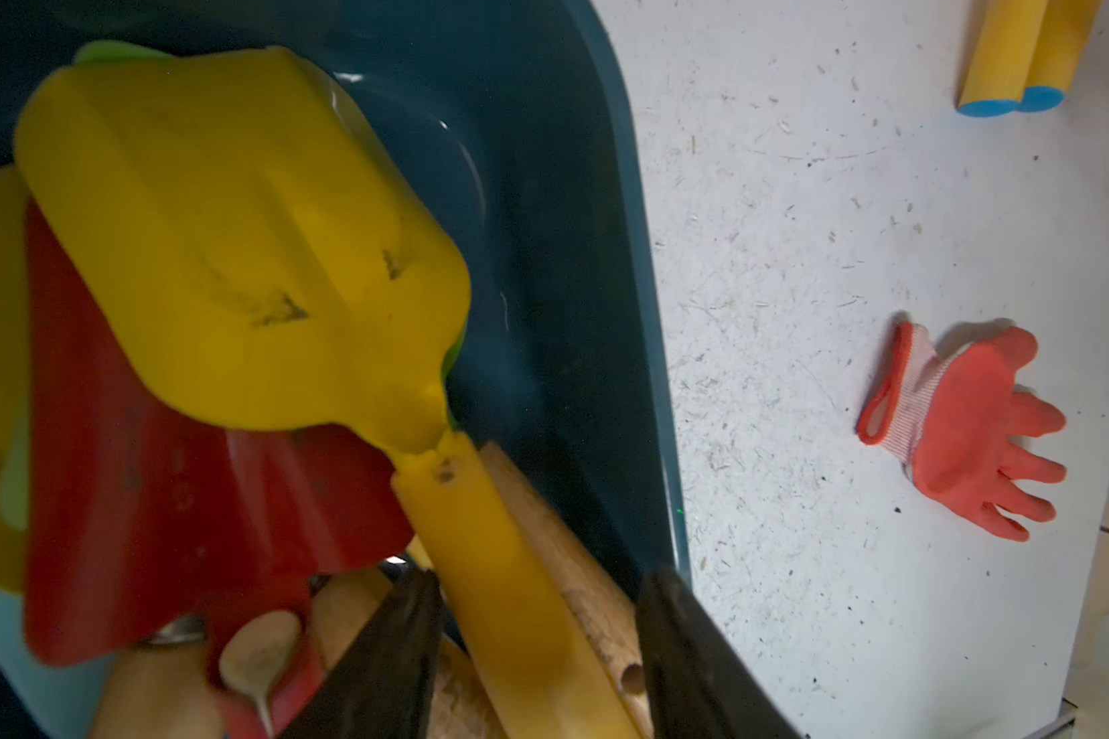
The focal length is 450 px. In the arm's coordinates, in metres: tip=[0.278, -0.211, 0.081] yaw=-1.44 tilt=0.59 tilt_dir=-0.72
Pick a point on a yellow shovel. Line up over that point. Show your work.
Yellow shovel: at (272, 272)
Where the gripper would land: (541, 589)
Gap right in the picture: about -0.047 m
Gap up in the picture: about 0.063 m
Picture right, in the arm's axes = (cos(yaw), sin(yaw)) = (cos(-1.44), sin(-1.44)) = (0.130, -0.991)
Picture up, in the arm's axes = (-sin(yaw), cos(yaw)) = (0.991, 0.130)
Move = gap right * picture right + gap up * picture up = -0.047 * (0.130, -0.991) + 0.063 * (0.991, 0.130) = (0.056, 0.055) m
Target = tip + move = (0.278, -0.211) + (0.056, 0.055) = (0.334, -0.156) m
Distance to move = sqrt(0.056^2 + 0.055^2) = 0.078 m
Lined up before the move (within 0.02 m)? 0.078 >= 0.02, so no
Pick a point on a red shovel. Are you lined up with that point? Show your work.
Red shovel: at (183, 517)
Where the gripper would land: (541, 589)
Gap right in the picture: about -0.064 m
Gap up in the picture: about 0.020 m
Picture right, in the arm's axes = (cos(yaw), sin(yaw)) = (cos(-1.44), sin(-1.44)) = (0.130, -0.991)
Picture up, in the arm's axes = (-sin(yaw), cos(yaw)) = (0.991, 0.130)
Move = gap right * picture right + gap up * picture up = -0.064 * (0.130, -0.991) + 0.020 * (0.991, 0.130) = (0.011, 0.066) m
Target = tip + move = (0.278, -0.211) + (0.011, 0.066) = (0.289, -0.145) m
Distance to move = sqrt(0.011^2 + 0.066^2) = 0.067 m
Lined up (within 0.02 m)? 0.067 >= 0.02, so no
